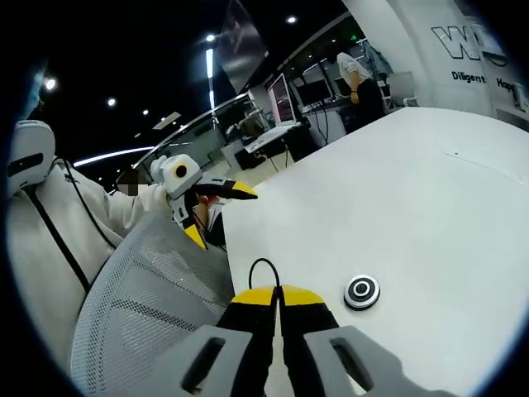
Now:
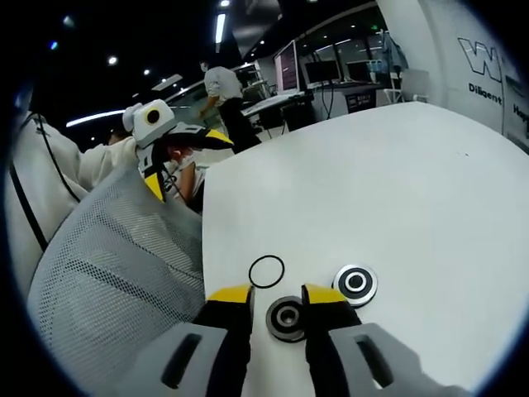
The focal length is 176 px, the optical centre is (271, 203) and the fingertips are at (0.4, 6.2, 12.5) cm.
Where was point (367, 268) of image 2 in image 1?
[370, 276]
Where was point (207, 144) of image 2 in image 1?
[234, 195]
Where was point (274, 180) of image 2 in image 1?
[288, 213]
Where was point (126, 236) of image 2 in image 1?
[165, 276]
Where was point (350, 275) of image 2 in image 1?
[357, 284]
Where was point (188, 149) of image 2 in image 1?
[215, 197]
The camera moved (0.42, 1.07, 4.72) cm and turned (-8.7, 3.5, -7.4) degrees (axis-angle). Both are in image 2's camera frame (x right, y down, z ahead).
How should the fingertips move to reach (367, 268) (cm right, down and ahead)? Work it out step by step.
Same point in image 1: (370, 276)
Lens distortion: too large to triangulate
Estimated depth ≈ 13.8 cm
Right of the camera ≈ 8.9 cm
Down from the camera ≈ 6.0 cm
Offset = (right, down, depth) − fingertips = (8.9, 6.0, 13.8) − (0.4, 6.2, 12.5) = (8.5, -0.2, 1.3) cm
Between the fingers? no
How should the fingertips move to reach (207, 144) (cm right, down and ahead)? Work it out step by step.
Same point in image 1: (234, 195)
Lens distortion: too large to triangulate
Estimated depth ≈ 24.3 cm
Right of the camera ≈ -9.8 cm
Down from the camera ≈ -9.0 cm
Offset = (right, down, depth) − fingertips = (-9.8, -9.0, 24.3) − (0.4, 6.2, 12.5) = (-10.2, -15.2, 11.8) cm
Between the fingers? no
